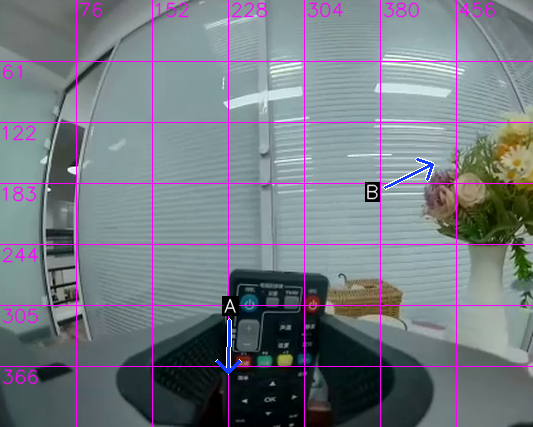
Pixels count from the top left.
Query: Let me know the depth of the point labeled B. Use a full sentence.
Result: The depth of the point labeled B is 0.436 m.
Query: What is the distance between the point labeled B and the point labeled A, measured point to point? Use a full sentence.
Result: Taking depth into account, the point labeled B and the point labeled A are 0.654 m apart.
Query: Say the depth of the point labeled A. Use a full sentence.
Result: The picture puts the point labeled A at a depth of 0.077 m.
